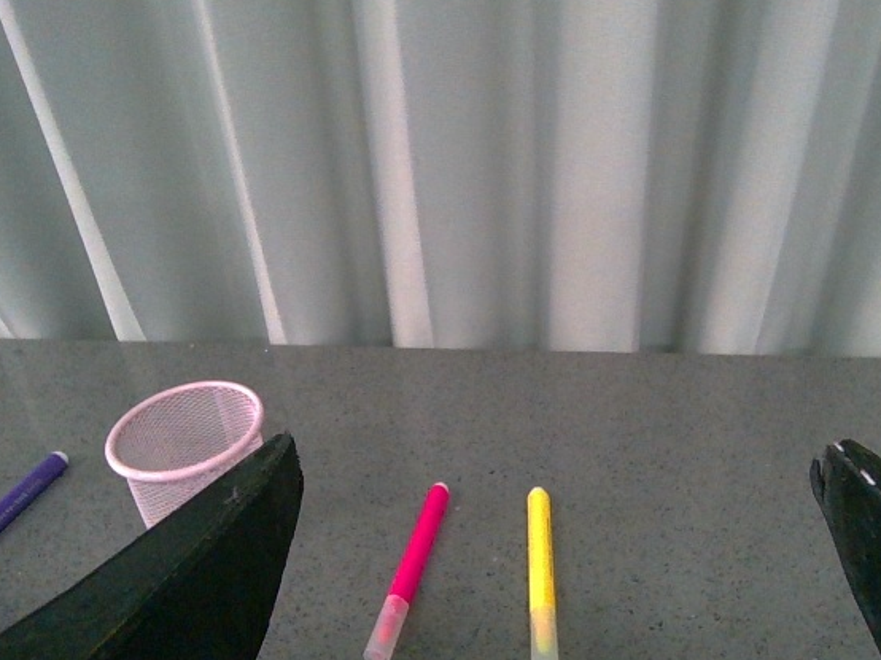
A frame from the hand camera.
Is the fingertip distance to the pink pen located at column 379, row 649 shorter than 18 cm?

nope

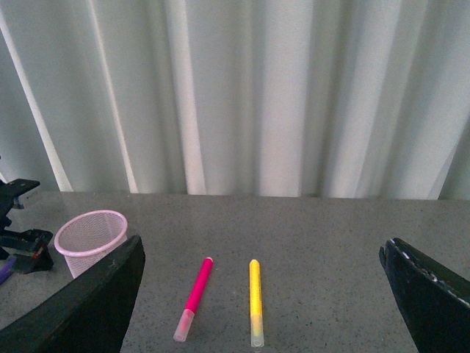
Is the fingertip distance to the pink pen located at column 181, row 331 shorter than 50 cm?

yep

